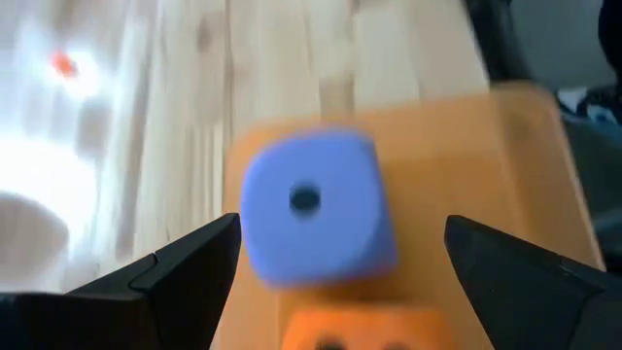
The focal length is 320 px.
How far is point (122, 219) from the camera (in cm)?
29.0
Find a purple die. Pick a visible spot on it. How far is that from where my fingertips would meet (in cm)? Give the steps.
Where the fingertips would meet: at (342, 232), depth ≈ 11.0 cm
Purple die: at (316, 206), depth ≈ 16.4 cm
Ahead = object depth - fingertip depth = 16.4 - 11.0 = 5.4 cm
Right of the fingertips ≈ -0.9 cm
Down from the fingertips ≈ -0.4 cm
Straight-line distance = sqrt(ahead^2 + right^2 + down^2) = sqrt(5.4^2 + (-0.9)^2 + (-0.4)^2) = 5.5 cm
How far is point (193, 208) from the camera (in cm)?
27.6
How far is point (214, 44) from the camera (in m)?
0.33
